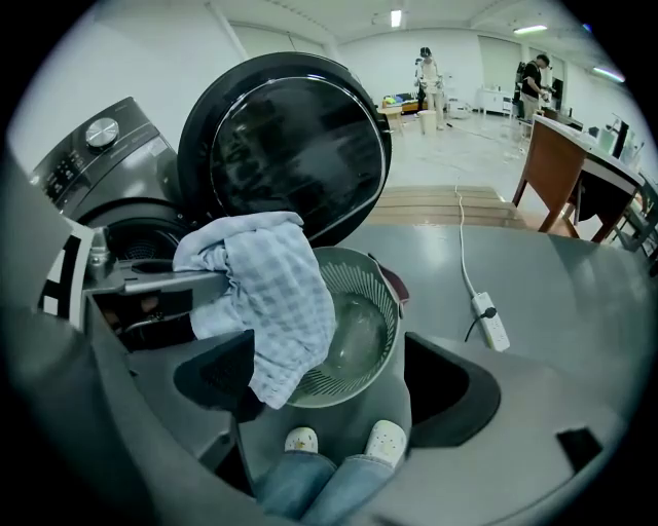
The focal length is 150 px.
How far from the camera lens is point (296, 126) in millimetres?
211

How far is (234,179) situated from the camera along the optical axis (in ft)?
0.720

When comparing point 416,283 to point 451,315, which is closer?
point 451,315

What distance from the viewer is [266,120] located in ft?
0.610

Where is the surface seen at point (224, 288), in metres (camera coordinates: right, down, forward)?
(-0.095, 0.026, 0.126)

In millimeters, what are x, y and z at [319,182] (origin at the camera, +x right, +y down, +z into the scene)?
(-18, -154, 288)

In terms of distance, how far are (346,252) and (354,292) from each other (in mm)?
231

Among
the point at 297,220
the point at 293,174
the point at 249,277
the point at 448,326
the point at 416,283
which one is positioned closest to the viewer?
the point at 249,277

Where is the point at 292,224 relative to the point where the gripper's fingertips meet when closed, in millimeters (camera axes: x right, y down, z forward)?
(-34, -94, 67)

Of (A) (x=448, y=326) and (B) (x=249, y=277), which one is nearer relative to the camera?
(B) (x=249, y=277)

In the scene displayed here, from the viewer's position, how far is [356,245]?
2.366ft

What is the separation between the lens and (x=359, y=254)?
32.6cm

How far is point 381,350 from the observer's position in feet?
1.388

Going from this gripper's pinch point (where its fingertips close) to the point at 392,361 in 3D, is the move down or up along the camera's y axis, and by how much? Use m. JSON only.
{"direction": "down", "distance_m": 0.252}

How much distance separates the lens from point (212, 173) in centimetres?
19.6

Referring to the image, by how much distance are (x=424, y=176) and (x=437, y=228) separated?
1081 mm

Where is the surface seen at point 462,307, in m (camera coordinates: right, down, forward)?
(0.439, 0.157, 0.402)

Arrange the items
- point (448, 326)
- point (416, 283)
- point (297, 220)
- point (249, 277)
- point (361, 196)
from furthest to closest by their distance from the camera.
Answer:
point (416, 283), point (448, 326), point (361, 196), point (297, 220), point (249, 277)

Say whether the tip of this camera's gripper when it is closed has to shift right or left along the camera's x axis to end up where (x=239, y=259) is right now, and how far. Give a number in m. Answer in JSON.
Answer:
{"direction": "left", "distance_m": 0.073}

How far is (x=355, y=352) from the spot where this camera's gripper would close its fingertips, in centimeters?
43.5

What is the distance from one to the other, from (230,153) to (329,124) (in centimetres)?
17.8

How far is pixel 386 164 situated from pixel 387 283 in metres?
0.270

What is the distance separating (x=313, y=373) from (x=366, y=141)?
60.7 cm

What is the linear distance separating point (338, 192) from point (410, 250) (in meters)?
0.442

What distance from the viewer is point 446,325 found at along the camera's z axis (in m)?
0.395

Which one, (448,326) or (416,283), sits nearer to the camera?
(448,326)

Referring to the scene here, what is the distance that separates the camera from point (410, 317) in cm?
45.4
